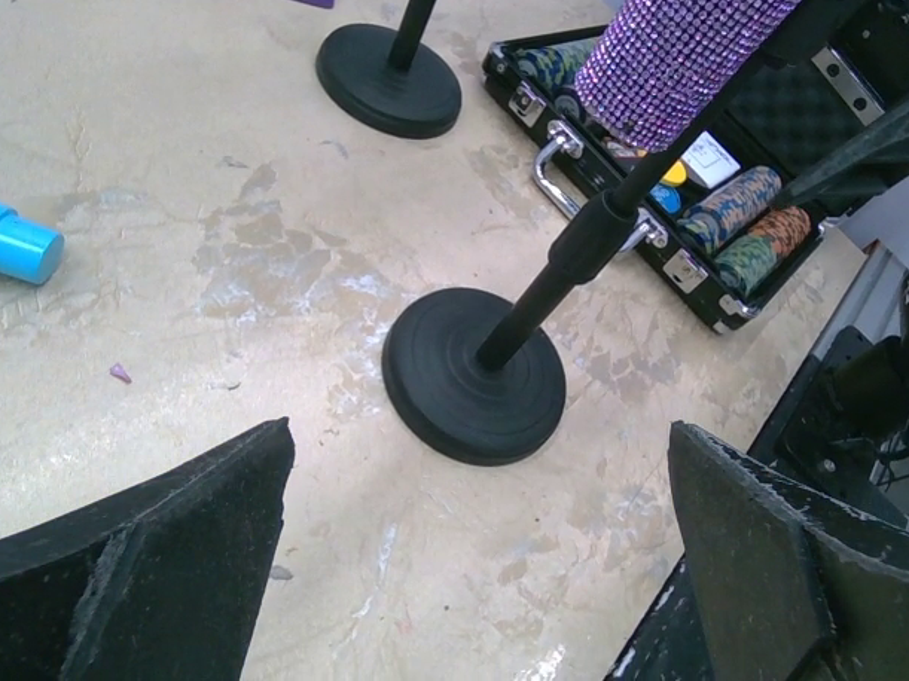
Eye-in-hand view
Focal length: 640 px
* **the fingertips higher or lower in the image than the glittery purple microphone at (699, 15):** lower
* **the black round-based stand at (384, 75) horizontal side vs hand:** left
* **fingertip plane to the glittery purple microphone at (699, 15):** 3 inches
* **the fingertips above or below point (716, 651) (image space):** above
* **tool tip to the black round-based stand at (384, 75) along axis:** 14 inches
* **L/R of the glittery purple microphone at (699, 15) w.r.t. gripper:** right
